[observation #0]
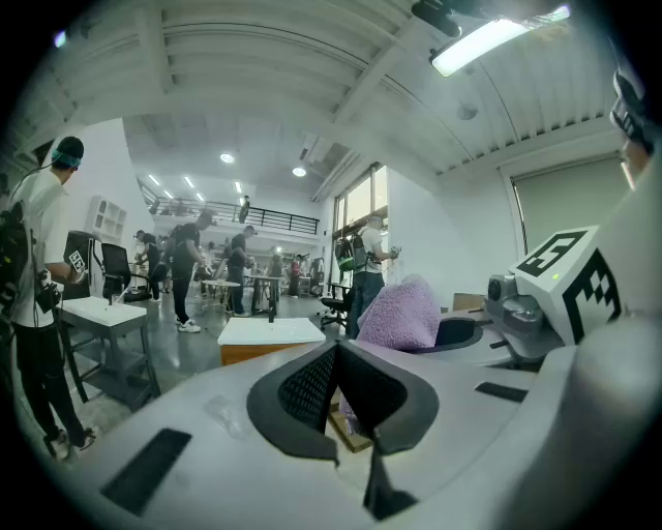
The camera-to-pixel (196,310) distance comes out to 2.2 m.
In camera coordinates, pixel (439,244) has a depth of 2.1 m.
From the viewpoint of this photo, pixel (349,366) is 0.1 m away.
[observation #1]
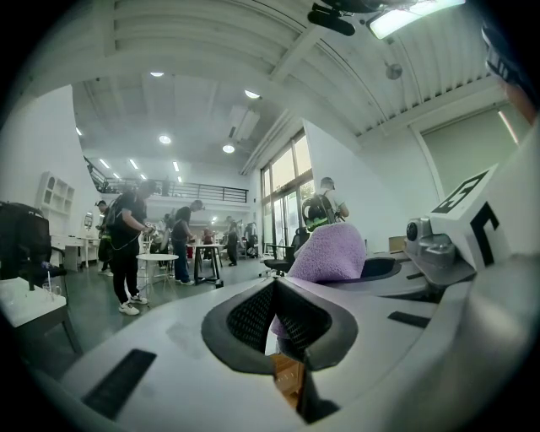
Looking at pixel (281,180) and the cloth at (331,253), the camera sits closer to the cloth at (331,253).
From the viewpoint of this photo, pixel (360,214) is 2.0 m away.
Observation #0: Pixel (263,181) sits 5.4 m from the camera.
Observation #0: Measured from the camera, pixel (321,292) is 5.7 m away.
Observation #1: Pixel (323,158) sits 2.7 m from the camera.
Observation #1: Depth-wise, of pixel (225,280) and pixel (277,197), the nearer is pixel (225,280).
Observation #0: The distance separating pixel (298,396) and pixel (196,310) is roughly 3.4 m.
